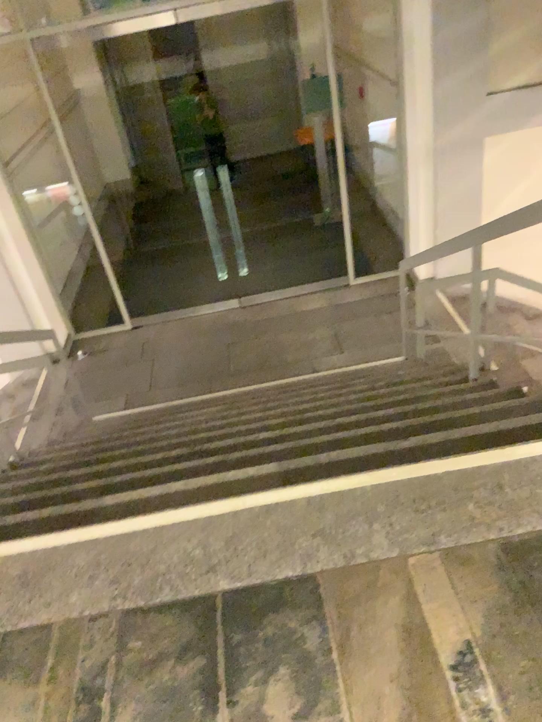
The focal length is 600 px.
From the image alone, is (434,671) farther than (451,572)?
No

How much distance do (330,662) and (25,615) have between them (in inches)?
33.8

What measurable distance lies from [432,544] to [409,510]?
0.43ft

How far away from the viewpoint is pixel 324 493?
1851 millimetres

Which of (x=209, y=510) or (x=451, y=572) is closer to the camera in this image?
(x=451, y=572)

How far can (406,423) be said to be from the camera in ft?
8.23

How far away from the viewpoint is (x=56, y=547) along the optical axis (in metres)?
1.84

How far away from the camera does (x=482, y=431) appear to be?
2.18 meters

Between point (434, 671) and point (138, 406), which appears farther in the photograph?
point (138, 406)

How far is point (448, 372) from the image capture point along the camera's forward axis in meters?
3.59

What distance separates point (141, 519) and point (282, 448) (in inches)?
31.7

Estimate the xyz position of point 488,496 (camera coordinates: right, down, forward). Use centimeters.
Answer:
(63, 41, 173)

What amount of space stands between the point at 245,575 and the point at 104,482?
110 cm

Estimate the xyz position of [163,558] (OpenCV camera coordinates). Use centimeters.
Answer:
(-31, 60, 175)

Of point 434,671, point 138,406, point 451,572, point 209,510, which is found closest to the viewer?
point 434,671

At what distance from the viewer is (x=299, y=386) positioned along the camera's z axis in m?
4.24

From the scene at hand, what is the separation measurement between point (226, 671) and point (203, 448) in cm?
147

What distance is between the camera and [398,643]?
1.43 metres

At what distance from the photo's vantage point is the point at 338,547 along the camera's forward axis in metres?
1.67

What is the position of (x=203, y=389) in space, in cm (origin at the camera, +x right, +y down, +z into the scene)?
(-54, 29, 488)

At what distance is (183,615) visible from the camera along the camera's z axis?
1593mm

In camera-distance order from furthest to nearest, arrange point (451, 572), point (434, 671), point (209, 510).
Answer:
1. point (209, 510)
2. point (451, 572)
3. point (434, 671)

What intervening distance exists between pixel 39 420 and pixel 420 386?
313 centimetres
